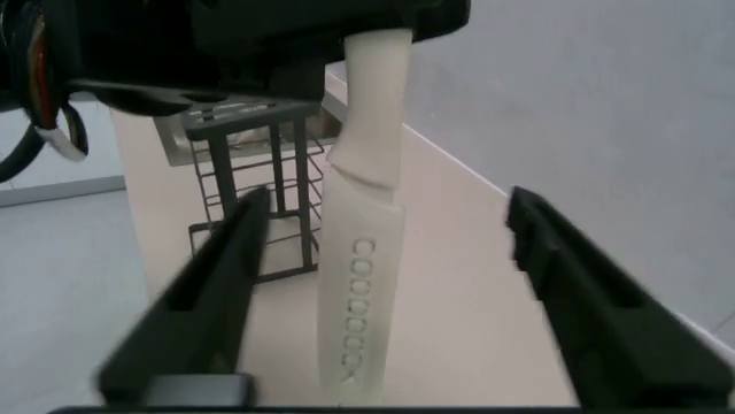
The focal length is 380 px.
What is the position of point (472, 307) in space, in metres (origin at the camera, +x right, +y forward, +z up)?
(0.137, 0.471, -0.130)

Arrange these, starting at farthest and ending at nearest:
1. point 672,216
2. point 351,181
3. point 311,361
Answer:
point 672,216
point 311,361
point 351,181

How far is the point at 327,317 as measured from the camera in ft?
0.465

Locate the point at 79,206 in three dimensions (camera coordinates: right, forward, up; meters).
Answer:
(-1.162, 1.515, -0.006)

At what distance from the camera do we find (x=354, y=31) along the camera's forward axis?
4.22 inches

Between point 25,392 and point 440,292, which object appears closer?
point 440,292

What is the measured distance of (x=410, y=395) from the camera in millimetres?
381

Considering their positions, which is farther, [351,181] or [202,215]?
[202,215]

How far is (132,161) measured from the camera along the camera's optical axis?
60.0 cm

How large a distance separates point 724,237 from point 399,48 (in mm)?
636

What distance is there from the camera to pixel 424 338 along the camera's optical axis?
0.430 meters

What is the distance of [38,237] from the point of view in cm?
140.7

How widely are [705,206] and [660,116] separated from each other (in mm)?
139

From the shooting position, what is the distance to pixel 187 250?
475mm

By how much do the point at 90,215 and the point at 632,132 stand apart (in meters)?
1.757

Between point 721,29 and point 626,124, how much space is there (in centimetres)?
14.0

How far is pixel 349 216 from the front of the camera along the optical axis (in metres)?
0.125
